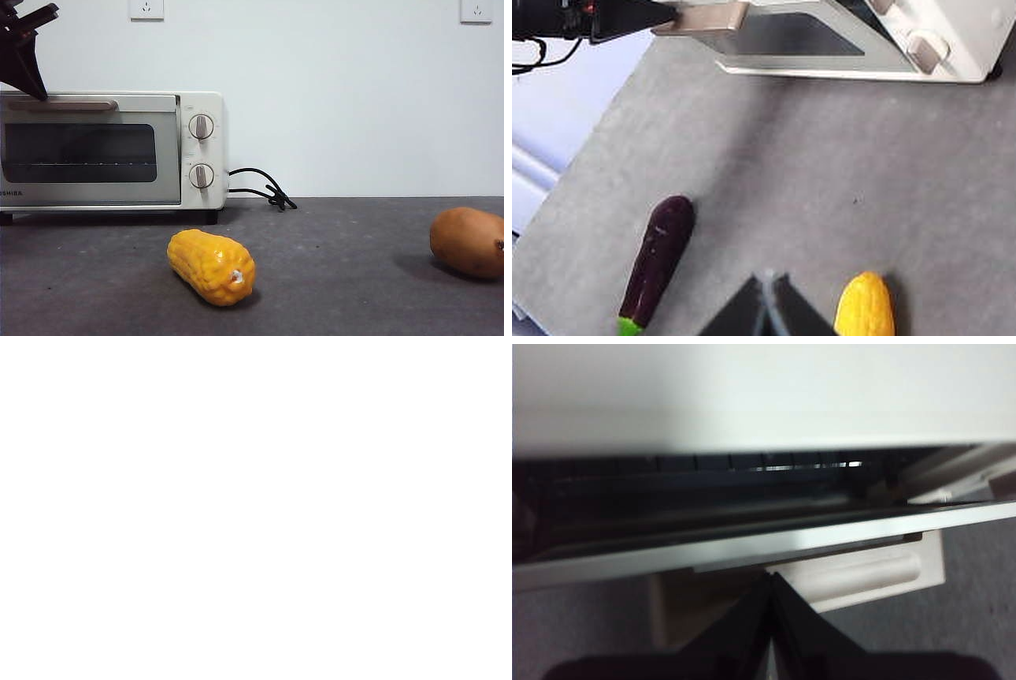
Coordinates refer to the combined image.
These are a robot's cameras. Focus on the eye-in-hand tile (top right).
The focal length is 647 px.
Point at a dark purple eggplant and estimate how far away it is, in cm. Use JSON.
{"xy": [656, 253], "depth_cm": 67.7}
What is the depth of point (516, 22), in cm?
53.9
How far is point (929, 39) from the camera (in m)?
0.495
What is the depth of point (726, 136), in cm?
77.6
